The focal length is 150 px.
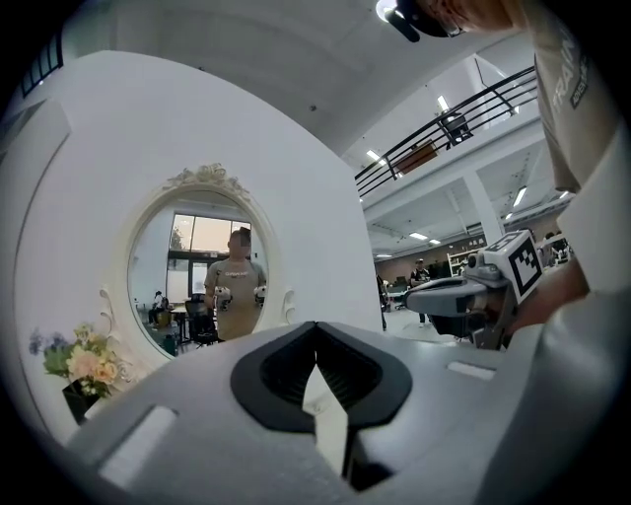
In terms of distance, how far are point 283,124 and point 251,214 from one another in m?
0.745

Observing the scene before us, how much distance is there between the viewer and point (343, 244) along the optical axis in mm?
830

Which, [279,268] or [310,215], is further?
[310,215]

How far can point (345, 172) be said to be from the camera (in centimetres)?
109.0

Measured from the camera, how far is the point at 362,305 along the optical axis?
0.797 m

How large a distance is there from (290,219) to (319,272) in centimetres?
27.7

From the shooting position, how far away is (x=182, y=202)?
1.361 ft

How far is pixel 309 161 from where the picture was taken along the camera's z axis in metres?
0.843

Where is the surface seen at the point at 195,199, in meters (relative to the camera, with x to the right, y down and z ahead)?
(-0.437, -0.183, 0.443)

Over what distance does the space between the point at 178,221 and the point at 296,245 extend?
1.512ft

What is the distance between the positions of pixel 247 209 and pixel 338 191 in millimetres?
627

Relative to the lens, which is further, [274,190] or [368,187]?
[368,187]

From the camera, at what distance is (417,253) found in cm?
569.7

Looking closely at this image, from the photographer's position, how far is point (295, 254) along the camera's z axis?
24.50 inches

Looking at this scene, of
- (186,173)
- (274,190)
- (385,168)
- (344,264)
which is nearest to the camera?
(186,173)

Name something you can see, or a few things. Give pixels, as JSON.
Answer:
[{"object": "mirror", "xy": [202, 272]}]

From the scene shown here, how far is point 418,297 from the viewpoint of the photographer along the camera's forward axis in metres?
0.169

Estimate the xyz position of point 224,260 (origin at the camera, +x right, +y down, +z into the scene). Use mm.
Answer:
(-320, 39, 476)
